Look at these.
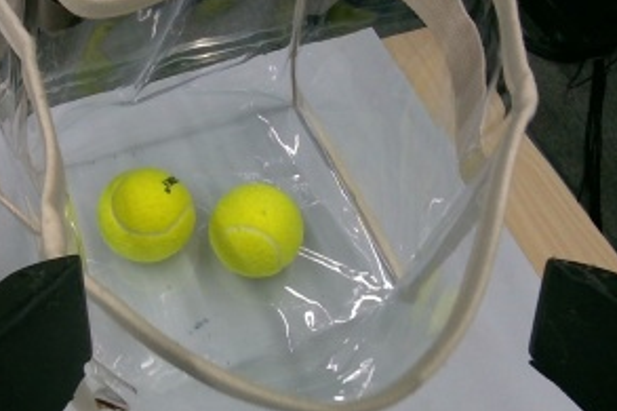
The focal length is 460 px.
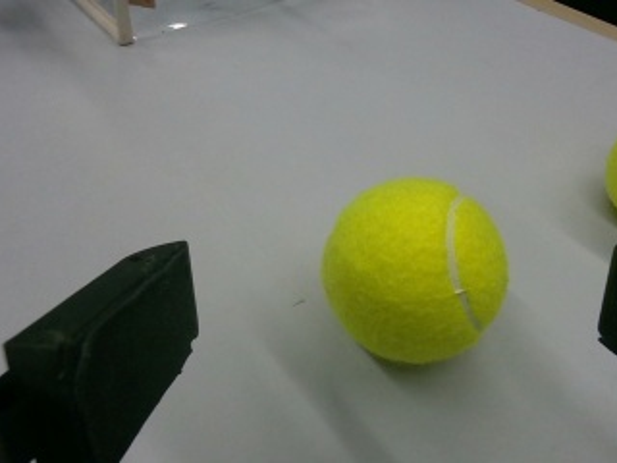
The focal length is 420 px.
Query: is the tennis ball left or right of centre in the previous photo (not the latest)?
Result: left
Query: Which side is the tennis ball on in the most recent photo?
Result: right
